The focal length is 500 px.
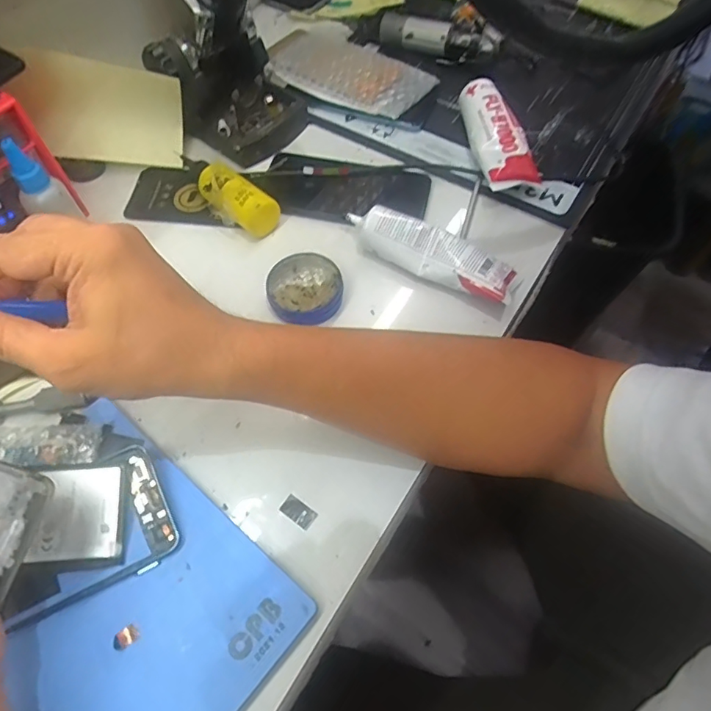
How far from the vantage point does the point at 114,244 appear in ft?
0.79

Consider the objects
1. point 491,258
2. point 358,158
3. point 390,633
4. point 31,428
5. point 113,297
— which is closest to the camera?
point 113,297

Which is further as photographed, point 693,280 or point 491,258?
point 693,280

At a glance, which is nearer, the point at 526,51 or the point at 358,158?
the point at 358,158

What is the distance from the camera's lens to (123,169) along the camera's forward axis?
51.8 cm

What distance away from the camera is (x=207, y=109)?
0.50m

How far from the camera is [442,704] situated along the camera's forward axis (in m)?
0.47

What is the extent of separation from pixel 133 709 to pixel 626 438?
0.32 m

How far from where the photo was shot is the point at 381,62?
0.56 metres

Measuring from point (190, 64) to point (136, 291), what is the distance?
1.096 ft

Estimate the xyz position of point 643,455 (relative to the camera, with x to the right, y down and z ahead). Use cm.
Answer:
(16.7, 5.8, 29.2)

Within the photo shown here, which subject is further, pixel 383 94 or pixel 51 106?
pixel 383 94

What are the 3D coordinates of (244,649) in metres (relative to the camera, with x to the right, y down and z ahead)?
(-0.066, 0.174, 0.297)

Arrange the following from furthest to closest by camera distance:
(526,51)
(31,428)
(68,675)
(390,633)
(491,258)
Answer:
(390,633) > (526,51) > (491,258) > (31,428) > (68,675)

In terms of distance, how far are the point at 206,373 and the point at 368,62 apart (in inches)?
17.86

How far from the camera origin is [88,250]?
9.31 inches

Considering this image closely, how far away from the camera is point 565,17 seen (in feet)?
2.31

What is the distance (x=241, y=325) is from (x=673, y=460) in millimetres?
251

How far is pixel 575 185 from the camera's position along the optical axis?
50.1 centimetres

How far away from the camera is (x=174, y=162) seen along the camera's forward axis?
0.50 metres

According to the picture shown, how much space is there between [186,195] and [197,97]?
0.09 metres

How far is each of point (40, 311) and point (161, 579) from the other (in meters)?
0.18

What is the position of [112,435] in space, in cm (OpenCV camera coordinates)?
(-17.6, 5.8, 36.3)
